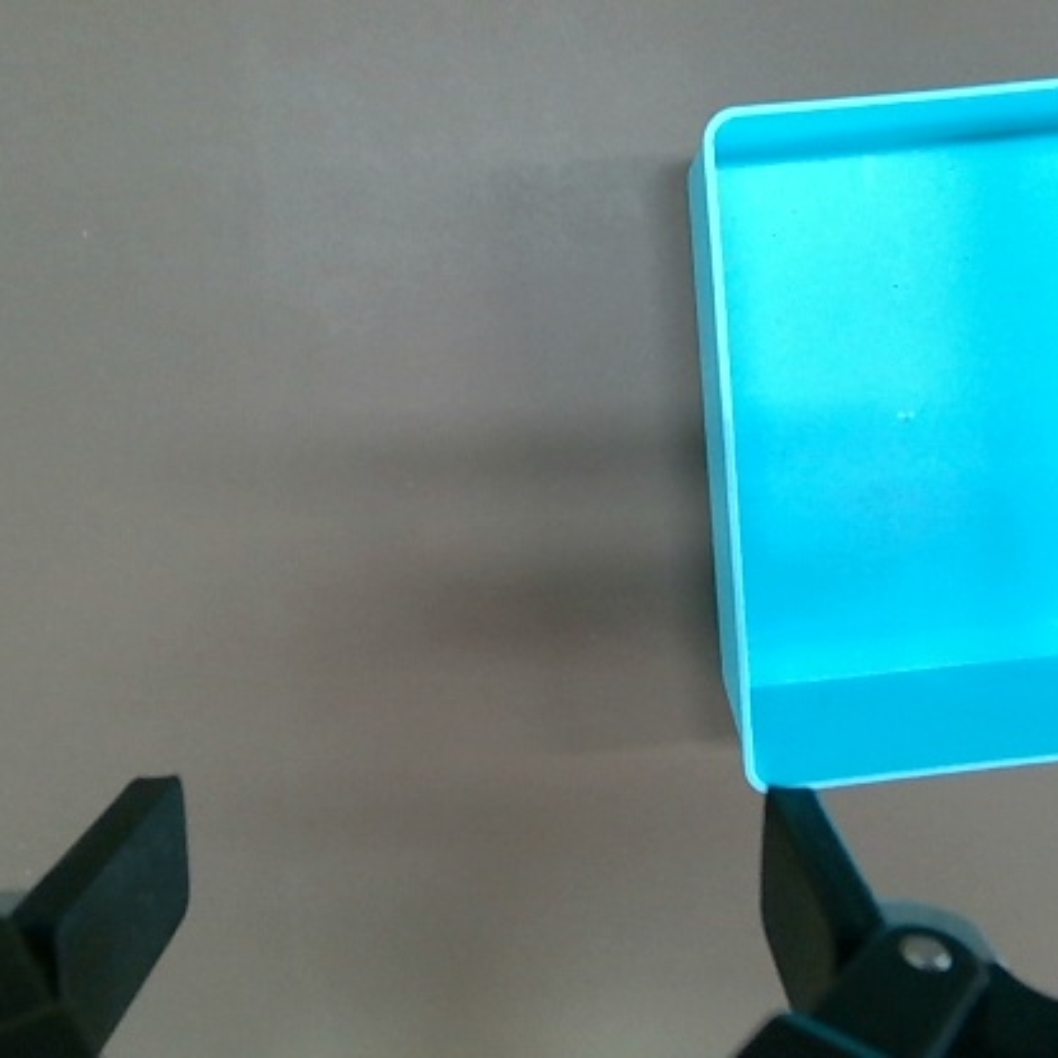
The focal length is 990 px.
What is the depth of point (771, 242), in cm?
53.0
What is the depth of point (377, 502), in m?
0.550
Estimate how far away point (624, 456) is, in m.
0.548
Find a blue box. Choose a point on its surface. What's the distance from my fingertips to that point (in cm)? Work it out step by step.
Where the fingertips would meet: at (483, 810), depth ≈ 16.4 cm
Blue box: at (975, 293), depth ≈ 53.8 cm
Forward = object depth - fingertip depth = 53.8 - 16.4 = 37.4 cm
Right of the fingertips ≈ 24.5 cm
Down from the fingertips ≈ -14.6 cm
Total distance = sqrt(forward^2 + right^2 + down^2) = sqrt(37.4^2 + 24.5^2 + (-14.6)^2) = 47.0 cm
